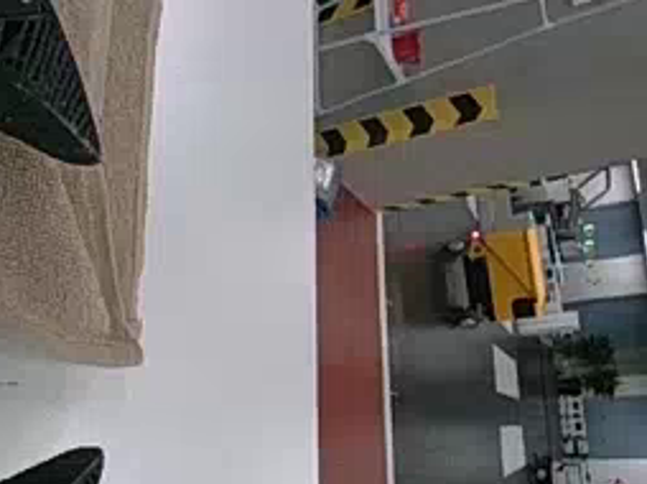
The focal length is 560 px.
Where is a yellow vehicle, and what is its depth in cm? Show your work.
Pixel: (495, 271)
Endpoints: (491, 233), (499, 320)
Span in pixels = sqrt((499 - 491)^2 + (320 - 233)^2) = 87 px
True span ≈ 70.6 cm
Depth = focal length * true span / span in pixels = 560 * 70.6 / 87 = 454.4 cm
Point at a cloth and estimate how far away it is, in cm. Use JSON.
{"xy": [3, 243], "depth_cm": 20.5}
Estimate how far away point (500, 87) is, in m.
2.063
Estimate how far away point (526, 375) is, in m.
8.880
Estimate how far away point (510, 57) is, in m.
2.040
